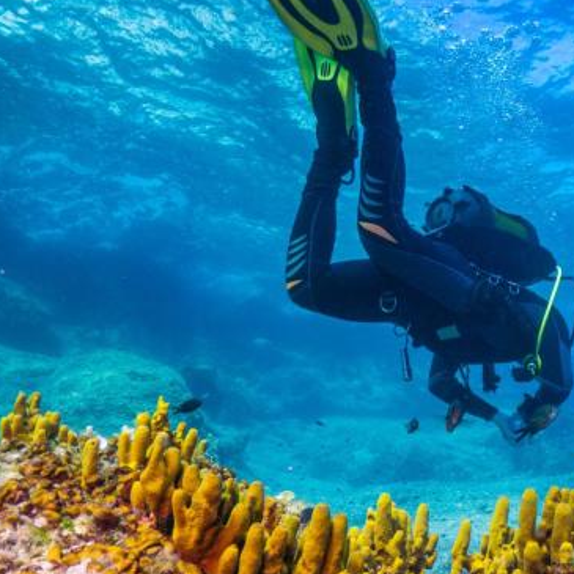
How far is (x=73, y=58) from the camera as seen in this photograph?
2209 cm

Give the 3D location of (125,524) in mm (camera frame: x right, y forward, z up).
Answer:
(-819, 2482, -1209)

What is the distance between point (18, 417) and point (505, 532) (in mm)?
3375

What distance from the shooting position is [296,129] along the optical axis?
2397 centimetres

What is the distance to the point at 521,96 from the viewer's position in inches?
791

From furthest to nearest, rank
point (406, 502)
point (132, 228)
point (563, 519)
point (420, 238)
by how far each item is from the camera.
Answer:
point (132, 228) → point (406, 502) → point (420, 238) → point (563, 519)

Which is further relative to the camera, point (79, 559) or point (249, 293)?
point (249, 293)

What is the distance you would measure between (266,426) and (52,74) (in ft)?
61.2

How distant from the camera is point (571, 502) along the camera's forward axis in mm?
2840

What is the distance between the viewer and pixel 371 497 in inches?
611

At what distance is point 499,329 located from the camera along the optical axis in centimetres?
551

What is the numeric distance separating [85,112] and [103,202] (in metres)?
9.41

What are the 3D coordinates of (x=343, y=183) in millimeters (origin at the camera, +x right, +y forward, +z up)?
(743, 6684, 1312)

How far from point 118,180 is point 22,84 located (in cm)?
844

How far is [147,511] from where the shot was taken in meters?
2.59

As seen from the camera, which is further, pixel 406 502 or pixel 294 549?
pixel 406 502

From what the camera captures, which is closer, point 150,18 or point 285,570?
point 285,570

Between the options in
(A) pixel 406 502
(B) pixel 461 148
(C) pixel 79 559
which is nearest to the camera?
(C) pixel 79 559

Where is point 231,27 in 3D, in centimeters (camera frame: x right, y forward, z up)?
(-188, 1862, 893)

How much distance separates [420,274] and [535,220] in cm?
2871

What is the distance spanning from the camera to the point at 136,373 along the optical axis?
53.6ft

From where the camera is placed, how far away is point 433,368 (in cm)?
675

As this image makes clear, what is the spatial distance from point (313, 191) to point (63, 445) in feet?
13.5
